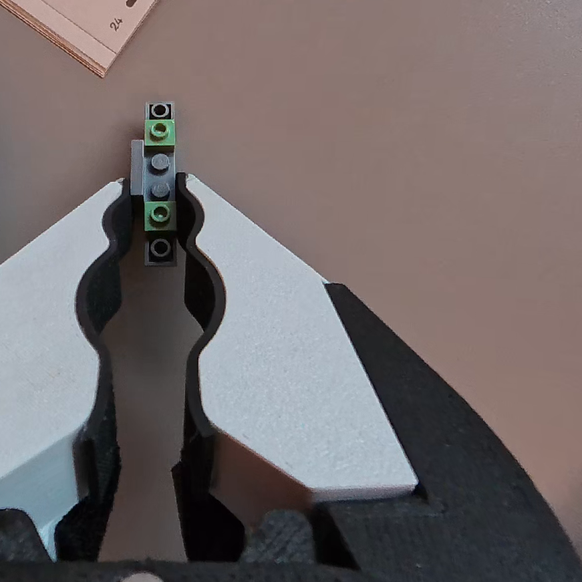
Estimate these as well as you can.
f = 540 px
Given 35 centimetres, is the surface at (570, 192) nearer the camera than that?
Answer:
Yes.
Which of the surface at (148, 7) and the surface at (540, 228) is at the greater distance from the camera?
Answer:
surface at (540, 228)
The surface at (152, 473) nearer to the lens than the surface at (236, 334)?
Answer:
No.
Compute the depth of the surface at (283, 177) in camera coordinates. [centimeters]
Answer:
15.5
